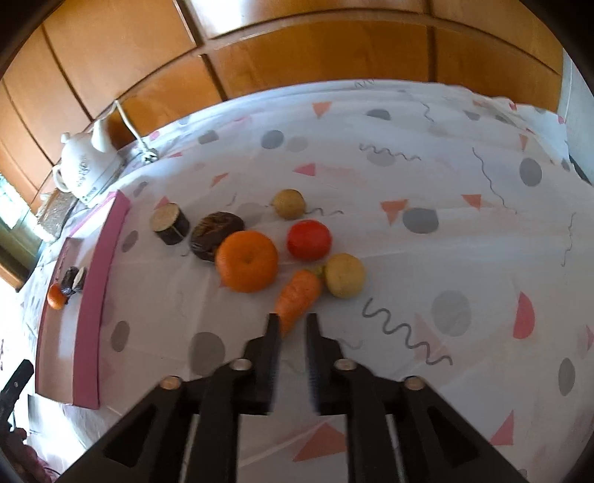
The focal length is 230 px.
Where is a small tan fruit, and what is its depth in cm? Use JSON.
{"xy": [343, 270], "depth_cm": 13.0}
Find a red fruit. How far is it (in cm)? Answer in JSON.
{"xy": [308, 239], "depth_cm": 14.9}
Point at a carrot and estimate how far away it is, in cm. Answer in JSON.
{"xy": [300, 294], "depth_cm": 13.0}
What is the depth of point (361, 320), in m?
0.131
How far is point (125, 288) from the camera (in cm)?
18.8
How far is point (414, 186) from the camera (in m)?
0.177
